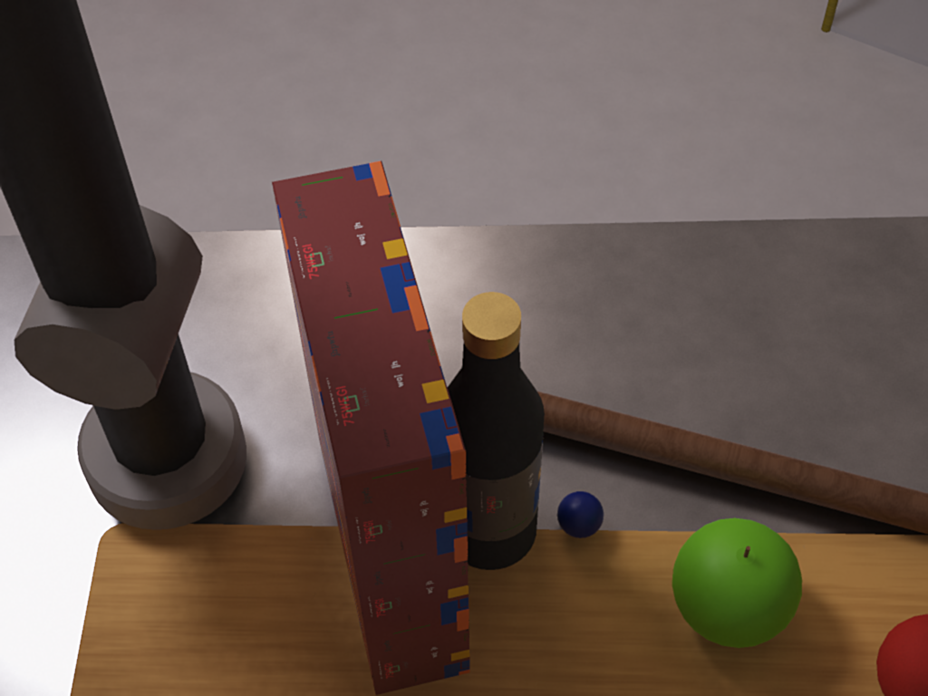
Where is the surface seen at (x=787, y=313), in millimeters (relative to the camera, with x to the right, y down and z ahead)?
(228, -25, 1008)

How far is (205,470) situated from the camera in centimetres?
89.9

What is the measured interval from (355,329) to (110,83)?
157.4 cm

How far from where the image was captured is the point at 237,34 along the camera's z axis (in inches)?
86.04

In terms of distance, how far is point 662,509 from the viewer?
0.921 m

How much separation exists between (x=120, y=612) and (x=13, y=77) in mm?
388

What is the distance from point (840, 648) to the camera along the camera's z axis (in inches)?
34.02

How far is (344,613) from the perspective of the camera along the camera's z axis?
880mm

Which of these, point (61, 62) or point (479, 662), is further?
point (479, 662)

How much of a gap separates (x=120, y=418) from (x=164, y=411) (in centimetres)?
2.5

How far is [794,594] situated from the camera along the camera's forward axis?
2.712ft

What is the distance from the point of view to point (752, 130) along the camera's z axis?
2062 mm

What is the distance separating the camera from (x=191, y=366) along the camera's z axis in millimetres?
988

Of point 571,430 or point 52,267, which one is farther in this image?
point 571,430

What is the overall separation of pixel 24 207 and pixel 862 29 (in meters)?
1.734

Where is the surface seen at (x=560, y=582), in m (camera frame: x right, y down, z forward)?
(0.060, 0.146, 0.891)
